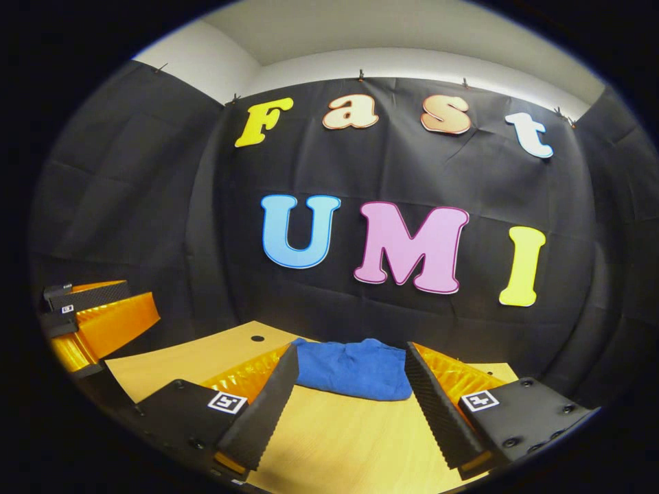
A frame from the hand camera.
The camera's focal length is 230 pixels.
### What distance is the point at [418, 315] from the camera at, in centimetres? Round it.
Approximately 66 cm.

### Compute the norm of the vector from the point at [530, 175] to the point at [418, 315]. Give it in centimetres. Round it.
About 76 cm apart.

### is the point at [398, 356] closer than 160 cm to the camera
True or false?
True.

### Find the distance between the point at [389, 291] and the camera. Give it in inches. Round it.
About 28 in.

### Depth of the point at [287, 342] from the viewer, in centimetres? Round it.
It's about 79 cm away.

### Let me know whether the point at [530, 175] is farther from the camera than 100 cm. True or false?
False.

